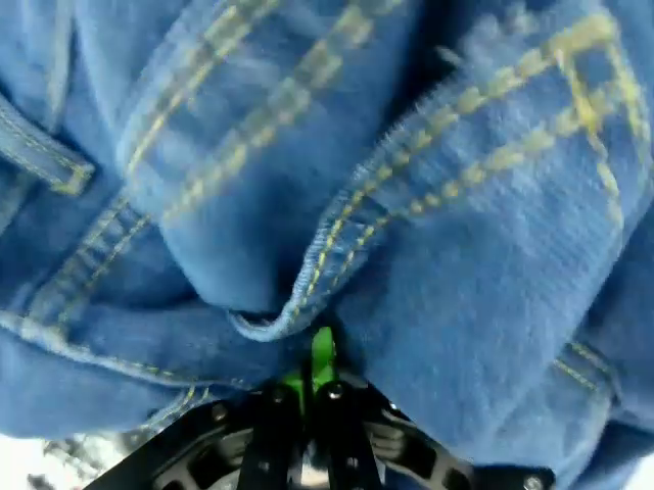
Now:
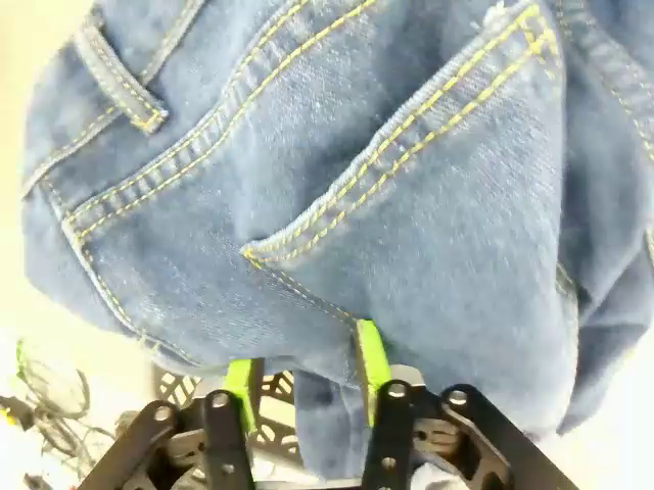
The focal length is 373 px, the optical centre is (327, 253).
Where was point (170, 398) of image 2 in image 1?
hidden
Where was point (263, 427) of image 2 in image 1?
hidden
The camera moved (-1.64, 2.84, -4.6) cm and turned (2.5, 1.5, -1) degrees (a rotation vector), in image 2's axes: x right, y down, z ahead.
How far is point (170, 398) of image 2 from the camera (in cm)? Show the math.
In image 1: hidden, so can't triangulate
Estimated depth ≈ 39.4 cm
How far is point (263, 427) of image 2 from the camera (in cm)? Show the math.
In image 1: hidden, so can't triangulate
Estimated depth ≈ 24.1 cm
